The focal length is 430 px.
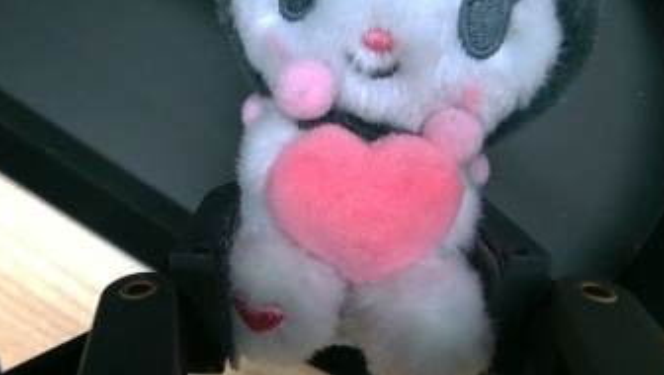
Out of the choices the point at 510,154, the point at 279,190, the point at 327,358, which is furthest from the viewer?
the point at 510,154

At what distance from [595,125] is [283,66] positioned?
0.366 ft

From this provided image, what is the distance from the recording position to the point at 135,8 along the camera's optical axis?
123 mm

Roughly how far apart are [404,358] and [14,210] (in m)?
0.123

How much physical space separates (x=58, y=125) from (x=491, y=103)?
119 millimetres

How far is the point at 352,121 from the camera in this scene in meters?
0.063

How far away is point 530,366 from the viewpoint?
7.5 centimetres

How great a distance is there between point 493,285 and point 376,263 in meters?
0.025

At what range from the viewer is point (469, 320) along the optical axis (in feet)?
0.212

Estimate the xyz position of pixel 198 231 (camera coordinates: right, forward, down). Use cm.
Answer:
(-2.4, 7.6, 0.8)

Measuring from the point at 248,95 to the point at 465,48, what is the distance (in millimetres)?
79

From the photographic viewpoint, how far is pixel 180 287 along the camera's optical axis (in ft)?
0.227

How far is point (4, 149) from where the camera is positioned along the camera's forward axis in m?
0.108

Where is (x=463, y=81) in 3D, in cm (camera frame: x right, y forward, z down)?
(1.8, 6.1, -1.5)

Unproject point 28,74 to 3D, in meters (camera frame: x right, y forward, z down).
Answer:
(-0.089, 0.121, -0.033)

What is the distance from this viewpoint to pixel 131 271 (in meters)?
0.125

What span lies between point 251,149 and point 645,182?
12.7 cm

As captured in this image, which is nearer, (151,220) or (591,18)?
(591,18)

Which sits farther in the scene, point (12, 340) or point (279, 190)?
point (12, 340)

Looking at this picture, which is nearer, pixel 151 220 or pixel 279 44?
pixel 279 44

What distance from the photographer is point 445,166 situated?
6.1cm

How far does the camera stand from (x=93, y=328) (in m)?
0.057

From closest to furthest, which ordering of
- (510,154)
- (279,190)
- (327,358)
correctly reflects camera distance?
(279,190)
(327,358)
(510,154)
